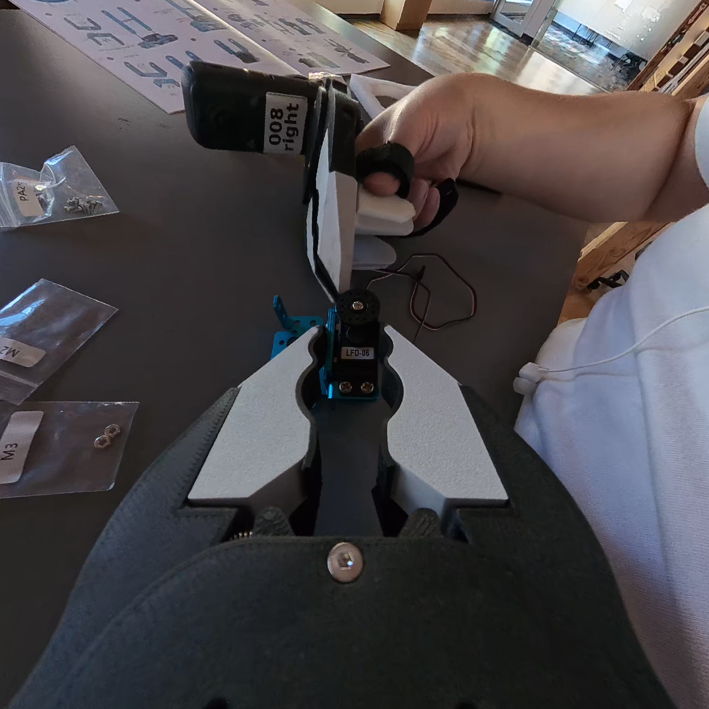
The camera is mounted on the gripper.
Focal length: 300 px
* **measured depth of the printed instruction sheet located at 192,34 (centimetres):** 33
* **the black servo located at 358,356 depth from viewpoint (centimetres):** 14
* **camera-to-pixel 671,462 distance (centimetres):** 12
